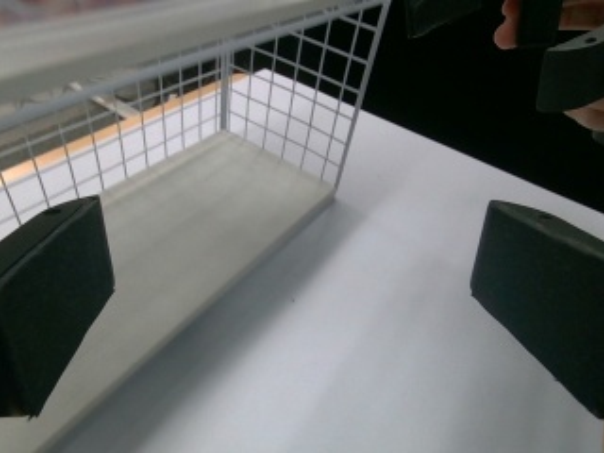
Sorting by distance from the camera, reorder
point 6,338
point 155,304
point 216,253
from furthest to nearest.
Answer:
1. point 216,253
2. point 155,304
3. point 6,338

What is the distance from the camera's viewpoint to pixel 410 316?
331 mm

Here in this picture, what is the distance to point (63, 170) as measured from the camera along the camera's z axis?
0.375 m

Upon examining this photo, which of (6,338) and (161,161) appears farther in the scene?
(161,161)

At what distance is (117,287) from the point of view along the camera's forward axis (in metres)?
0.282

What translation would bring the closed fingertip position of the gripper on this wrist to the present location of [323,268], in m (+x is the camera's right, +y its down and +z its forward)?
(0.018, 0.030, 0.238)

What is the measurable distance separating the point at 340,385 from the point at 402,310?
88 mm

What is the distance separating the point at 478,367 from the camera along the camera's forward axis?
0.308m

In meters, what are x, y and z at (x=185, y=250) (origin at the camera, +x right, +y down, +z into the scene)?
(-0.093, 0.019, 0.321)

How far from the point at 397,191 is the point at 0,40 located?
0.385 metres

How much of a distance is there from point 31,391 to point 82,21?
0.134 m

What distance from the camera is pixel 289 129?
507 mm

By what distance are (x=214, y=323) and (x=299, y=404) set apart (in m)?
0.081

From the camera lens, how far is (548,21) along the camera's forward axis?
23.3 cm

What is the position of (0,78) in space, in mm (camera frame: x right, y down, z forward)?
(-88, -44, 111)

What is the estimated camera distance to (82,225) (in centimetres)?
7.9

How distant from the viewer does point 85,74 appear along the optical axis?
13.1 centimetres

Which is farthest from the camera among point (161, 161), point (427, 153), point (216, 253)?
point (427, 153)

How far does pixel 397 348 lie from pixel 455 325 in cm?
5.8

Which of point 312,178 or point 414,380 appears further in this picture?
point 312,178

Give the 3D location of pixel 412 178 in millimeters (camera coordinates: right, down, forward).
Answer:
(123, -54, 475)

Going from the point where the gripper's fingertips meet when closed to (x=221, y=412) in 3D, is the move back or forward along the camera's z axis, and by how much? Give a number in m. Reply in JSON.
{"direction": "forward", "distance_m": 0.136}

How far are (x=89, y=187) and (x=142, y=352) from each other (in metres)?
0.184

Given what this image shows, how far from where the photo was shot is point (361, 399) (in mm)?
274

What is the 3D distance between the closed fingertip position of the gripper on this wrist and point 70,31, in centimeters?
11.6

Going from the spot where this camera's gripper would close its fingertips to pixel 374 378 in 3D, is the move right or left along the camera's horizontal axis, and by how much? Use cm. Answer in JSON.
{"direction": "right", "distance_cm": 5.0}

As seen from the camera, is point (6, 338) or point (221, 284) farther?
point (221, 284)
